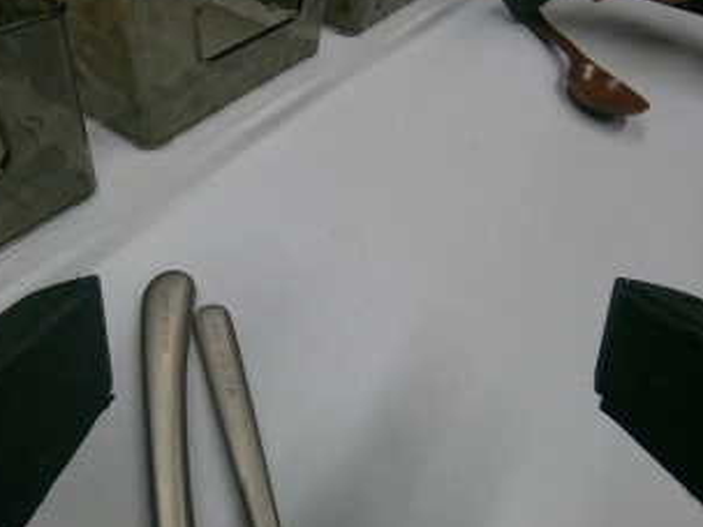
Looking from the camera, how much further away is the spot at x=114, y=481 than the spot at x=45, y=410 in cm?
7.3
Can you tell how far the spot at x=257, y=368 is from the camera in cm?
17.1
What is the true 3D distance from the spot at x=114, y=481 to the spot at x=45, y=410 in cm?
8.8
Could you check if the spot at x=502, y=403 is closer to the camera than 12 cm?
no
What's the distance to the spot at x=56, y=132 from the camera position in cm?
17.5
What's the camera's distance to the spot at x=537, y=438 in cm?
17.4
